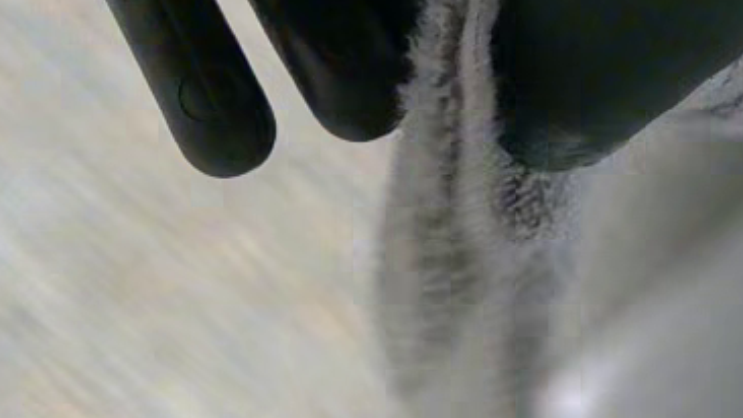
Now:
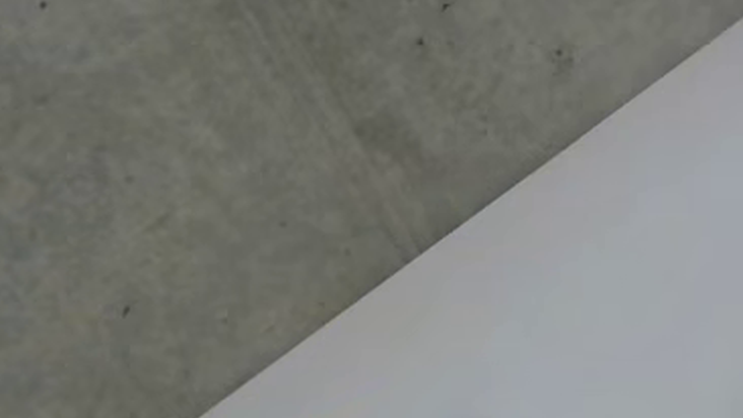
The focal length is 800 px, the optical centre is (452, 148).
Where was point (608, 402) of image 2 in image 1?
out of view
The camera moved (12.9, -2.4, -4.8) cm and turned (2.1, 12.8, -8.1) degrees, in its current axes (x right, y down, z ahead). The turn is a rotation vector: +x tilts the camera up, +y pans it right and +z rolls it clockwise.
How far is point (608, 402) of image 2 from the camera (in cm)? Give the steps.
Same point in image 1: out of view, so can't triangulate
Depth ≈ 40.8 cm
